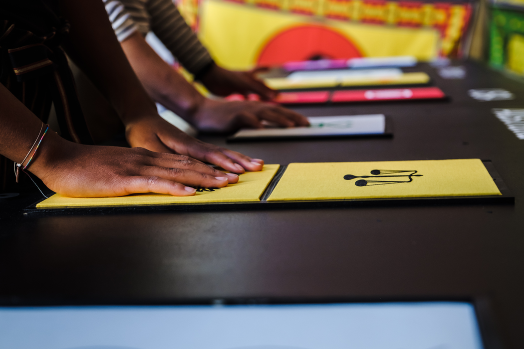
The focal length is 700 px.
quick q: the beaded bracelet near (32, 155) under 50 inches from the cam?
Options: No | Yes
Yes

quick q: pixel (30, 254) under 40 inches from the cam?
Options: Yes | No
Yes

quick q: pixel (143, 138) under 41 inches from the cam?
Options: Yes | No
Yes

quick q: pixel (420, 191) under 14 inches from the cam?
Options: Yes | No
No

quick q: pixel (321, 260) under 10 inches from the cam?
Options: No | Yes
No

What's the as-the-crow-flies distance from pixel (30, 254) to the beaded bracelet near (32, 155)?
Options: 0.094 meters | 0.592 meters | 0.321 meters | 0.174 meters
0.094 meters

